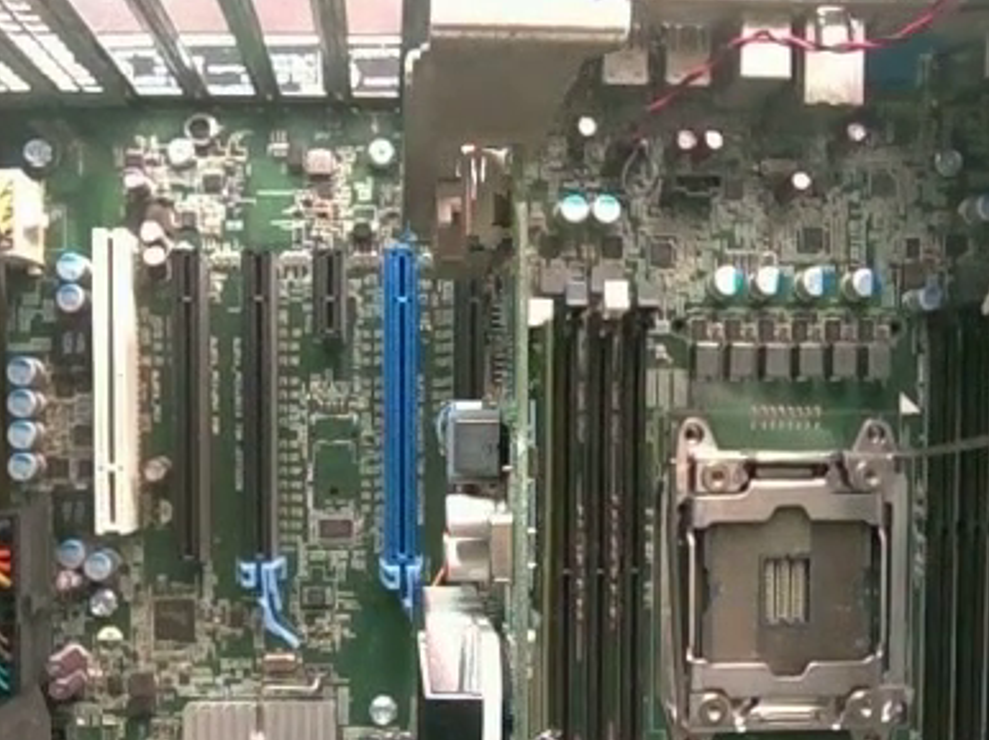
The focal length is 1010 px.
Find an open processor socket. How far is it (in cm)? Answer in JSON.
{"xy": [787, 585], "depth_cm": 30.2}
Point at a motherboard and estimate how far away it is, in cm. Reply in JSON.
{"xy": [295, 595], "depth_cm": 29.9}
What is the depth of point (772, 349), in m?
0.30
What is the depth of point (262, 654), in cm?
29.9
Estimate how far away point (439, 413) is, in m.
0.30
